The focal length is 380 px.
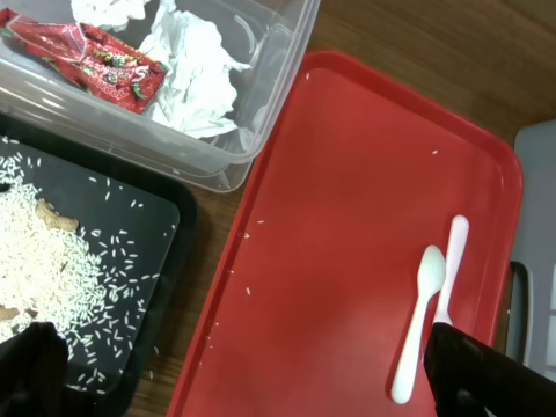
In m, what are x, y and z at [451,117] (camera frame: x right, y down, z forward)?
(0.186, -0.098, 0.421)

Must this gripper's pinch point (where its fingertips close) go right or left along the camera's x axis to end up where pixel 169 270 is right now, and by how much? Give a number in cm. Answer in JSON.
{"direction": "left", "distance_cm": 8.0}

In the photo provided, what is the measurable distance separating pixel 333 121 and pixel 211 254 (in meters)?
0.18

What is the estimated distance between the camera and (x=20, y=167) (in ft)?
0.91

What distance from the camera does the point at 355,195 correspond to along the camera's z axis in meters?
0.38

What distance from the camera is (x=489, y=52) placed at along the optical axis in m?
0.48

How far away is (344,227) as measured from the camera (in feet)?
1.23

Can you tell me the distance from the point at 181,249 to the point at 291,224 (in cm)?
10.6

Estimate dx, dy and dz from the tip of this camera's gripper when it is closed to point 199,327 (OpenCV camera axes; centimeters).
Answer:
(-5.5, 6.3, 20.8)

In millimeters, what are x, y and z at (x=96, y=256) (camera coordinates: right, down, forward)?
(-146, 39, 290)

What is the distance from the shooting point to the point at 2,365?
68mm

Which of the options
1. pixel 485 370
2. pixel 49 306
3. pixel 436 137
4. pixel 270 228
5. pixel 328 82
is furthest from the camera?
pixel 436 137

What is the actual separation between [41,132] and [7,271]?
0.11m

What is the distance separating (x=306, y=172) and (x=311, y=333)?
0.15m

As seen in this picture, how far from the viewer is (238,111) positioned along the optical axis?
1.106 feet

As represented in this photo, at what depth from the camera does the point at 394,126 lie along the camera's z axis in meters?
0.41

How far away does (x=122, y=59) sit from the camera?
294 mm

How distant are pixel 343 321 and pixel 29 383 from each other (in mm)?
316

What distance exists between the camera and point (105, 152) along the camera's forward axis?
28.4 centimetres

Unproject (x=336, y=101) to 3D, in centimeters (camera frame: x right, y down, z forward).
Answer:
(5.8, -10.8, 38.6)

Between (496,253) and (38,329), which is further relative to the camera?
(496,253)

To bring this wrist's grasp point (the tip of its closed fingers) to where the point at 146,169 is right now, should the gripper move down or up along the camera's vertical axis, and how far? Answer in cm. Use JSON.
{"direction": "up", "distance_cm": 6.4}

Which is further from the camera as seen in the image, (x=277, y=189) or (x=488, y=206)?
(x=488, y=206)

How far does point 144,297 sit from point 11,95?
18.9 cm

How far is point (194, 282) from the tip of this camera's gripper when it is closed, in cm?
23.3

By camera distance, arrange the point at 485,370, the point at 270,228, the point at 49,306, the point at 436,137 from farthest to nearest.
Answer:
the point at 436,137 → the point at 270,228 → the point at 49,306 → the point at 485,370
